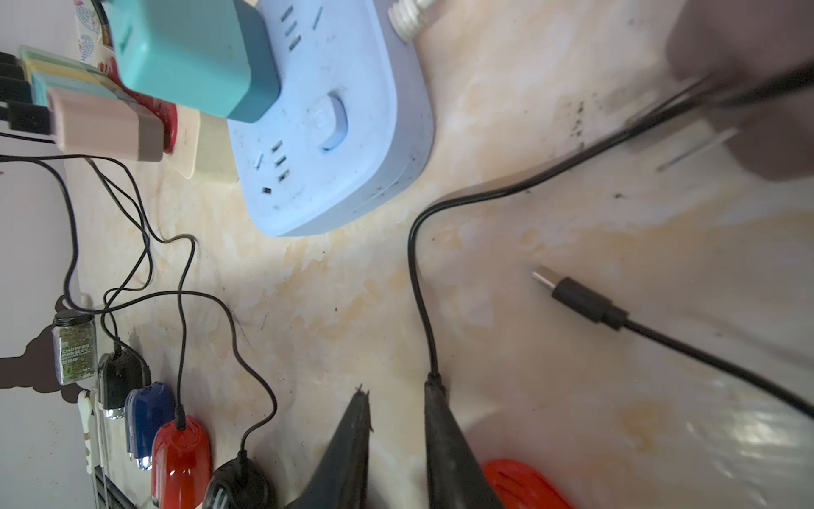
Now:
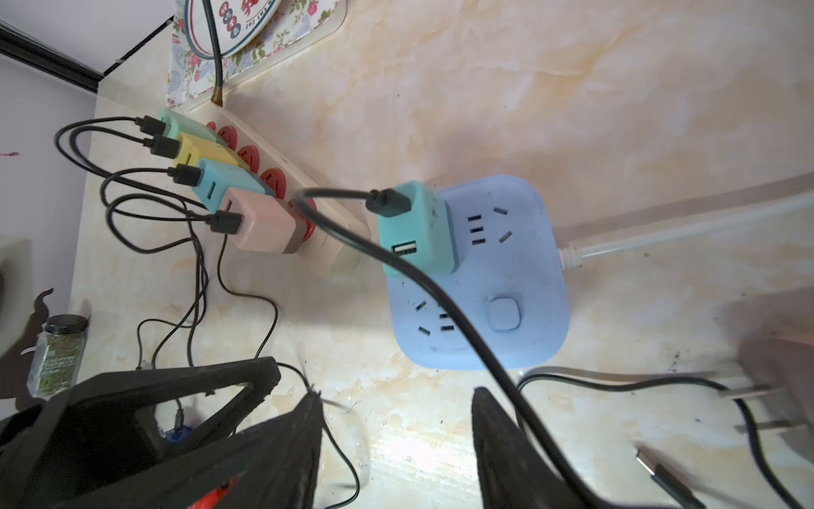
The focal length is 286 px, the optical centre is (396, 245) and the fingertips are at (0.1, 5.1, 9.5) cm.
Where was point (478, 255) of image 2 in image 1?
[297, 62]
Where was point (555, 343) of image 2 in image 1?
[386, 133]
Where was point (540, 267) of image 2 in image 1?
[357, 35]
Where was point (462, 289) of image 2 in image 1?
[288, 117]
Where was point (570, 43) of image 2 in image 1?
out of view
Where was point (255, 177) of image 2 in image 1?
[111, 90]
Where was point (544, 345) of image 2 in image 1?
[372, 141]
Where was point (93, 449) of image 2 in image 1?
out of view
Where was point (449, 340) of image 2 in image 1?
[286, 189]
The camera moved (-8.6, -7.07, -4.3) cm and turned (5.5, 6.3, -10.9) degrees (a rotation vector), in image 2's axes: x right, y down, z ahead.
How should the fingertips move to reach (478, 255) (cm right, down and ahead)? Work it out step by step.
In image 1: (297, 62)
Lens distortion: small
Corrected for the turn = (297, 62) rotated by (-5.5, -6.3, 10.9) degrees = (301, 75)
Parallax in y = 75 - 255 = -180 px
Pixels from centre = 75 - 245 = -170 px
Depth = (focal length * move down - pixels from centre * move ahead) / parallax = (286 * (-7.07) - (-170) * (-4.3)) / (-180) = (-2022.02 - 731) / (-180) = -2753.02 / (-180) = 15.3 cm
Right of the camera = (x - centre x) * depth / focal length = (478 - 396) * 15.3 / 286 = 4.4 cm
Down from the camera = (y - centre y) * depth / focal length = (255 - 245) * 15.3 / 286 = 0.5 cm
Offset = (right, down, depth) - fingertips = (4.4, 0.5, 15.3) - (0.1, 5.1, 9.5) = (4.3, -4.6, 5.8) cm
Would closing now pinch that exact spot? no
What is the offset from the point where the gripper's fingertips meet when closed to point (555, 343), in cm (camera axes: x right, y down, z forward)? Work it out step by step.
In image 1: (386, 133)
Lens distortion: small
Corrected for the turn = (386, 133) rotated by (-5.5, -6.3, 10.9) degrees = (374, 160)
Parallax in y = 160 - 343 = -183 px
Pixels from centre = 160 - 245 = -85 px
Depth = (focal length * move down - pixels from centre * move ahead) / parallax = (286 * (-7.07) - (-85) * (-4.3)) / (-183) = (-2022.02 - 365.5) / (-183) = -2387.52 / (-183) = 13.0 cm
Right of the camera ~ 7.2 cm
Down from the camera ~ 4.2 cm
Offset = (right, down, depth) - fingertips = (7.2, 4.2, 13.0) - (0.1, 5.1, 9.5) = (7.1, -0.9, 3.5) cm
Would closing now pinch that exact spot? no
